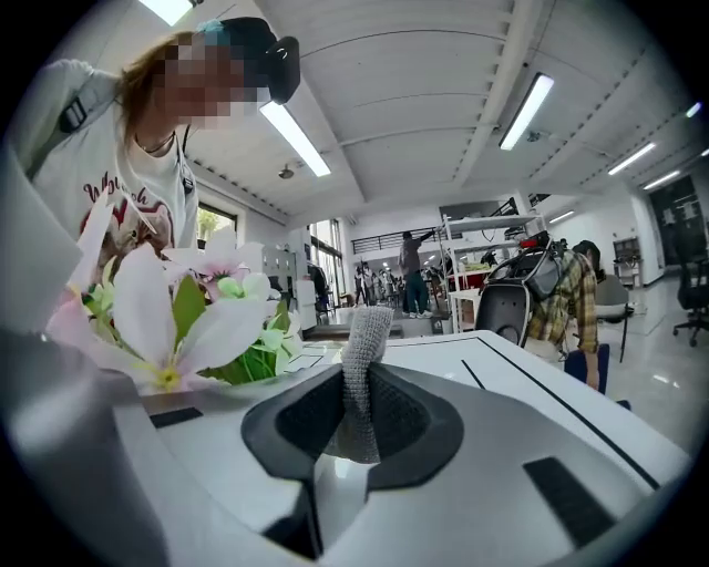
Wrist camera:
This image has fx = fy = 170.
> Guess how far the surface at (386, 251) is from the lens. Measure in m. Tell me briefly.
The surface at (386, 251) appears at a camera distance of 5.285 m.
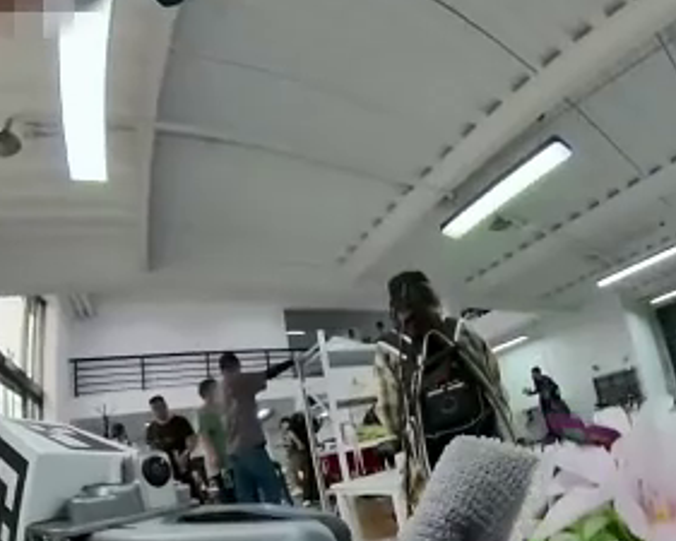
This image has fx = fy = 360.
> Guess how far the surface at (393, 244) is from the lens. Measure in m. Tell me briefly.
The surface at (393, 244) appears at a camera distance of 3.543 m.
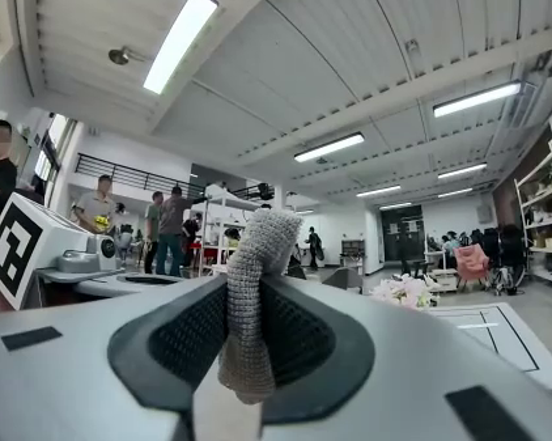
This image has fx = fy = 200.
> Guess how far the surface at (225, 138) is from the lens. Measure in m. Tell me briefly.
The surface at (225, 138) appears at a camera distance of 3.295 m.
